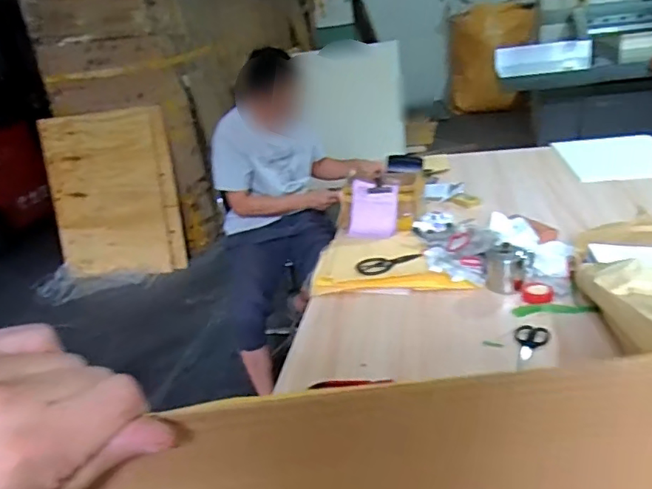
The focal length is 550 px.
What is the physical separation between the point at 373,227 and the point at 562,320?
24.26 inches

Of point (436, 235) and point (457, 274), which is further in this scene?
point (436, 235)

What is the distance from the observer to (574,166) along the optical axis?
1875mm

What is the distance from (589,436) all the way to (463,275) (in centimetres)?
102.9

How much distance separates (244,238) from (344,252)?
0.663 m

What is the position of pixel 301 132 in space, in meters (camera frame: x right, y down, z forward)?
(-0.088, -0.397, 1.947)

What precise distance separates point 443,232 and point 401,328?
390mm

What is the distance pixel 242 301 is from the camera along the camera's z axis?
6.650 ft

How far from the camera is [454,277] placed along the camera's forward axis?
1299 mm

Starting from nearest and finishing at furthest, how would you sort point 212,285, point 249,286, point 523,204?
point 523,204
point 249,286
point 212,285

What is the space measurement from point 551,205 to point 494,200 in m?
0.172

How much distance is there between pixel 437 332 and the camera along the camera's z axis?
1.144 m

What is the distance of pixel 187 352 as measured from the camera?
2473 millimetres

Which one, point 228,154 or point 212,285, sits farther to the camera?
point 212,285

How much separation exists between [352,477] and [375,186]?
4.233ft

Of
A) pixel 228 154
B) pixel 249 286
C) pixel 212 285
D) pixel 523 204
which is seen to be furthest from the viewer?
pixel 212 285

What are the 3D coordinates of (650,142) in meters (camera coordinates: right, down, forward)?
(1.147, -0.362, 1.942)

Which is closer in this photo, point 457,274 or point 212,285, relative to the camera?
point 457,274

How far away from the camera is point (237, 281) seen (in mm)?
2026

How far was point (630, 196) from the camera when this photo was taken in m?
1.623

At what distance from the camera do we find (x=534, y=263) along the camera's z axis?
128.8 centimetres

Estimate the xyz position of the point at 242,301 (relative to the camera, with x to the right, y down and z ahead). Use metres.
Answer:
(-0.306, 0.208, 2.027)

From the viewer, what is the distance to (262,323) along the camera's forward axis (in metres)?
2.012
